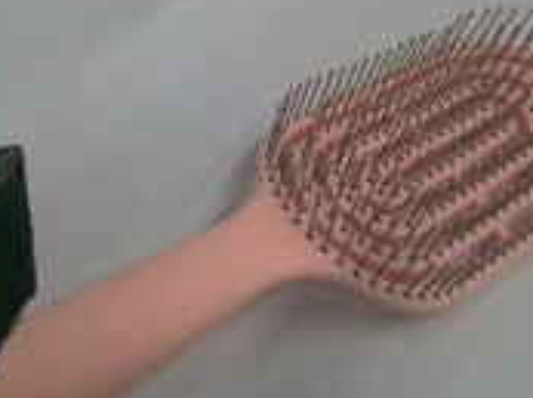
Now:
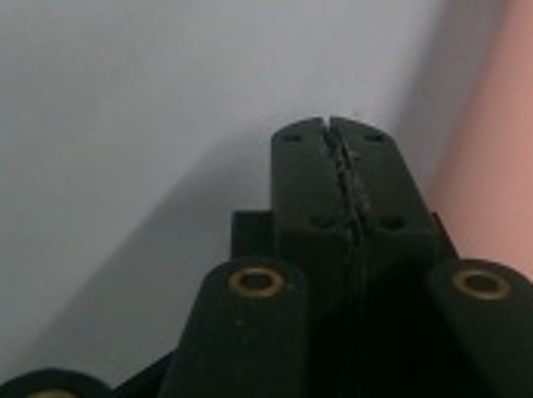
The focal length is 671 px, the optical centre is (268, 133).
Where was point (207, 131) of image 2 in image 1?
out of view
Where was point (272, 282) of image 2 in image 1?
on the gripper
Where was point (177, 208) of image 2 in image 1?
out of view
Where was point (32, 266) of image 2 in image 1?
out of view
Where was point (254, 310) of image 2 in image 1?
on the gripper
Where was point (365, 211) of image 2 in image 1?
on the gripper
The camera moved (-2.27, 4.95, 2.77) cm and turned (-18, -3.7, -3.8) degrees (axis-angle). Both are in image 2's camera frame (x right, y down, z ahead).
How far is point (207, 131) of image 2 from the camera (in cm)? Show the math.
Same point in image 1: out of view, so can't triangulate
Estimated depth ≈ 12.5 cm
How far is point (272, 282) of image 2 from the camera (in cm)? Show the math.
Same point in image 1: it moves with the camera, so can't triangulate
Estimated depth ≈ 7.5 cm
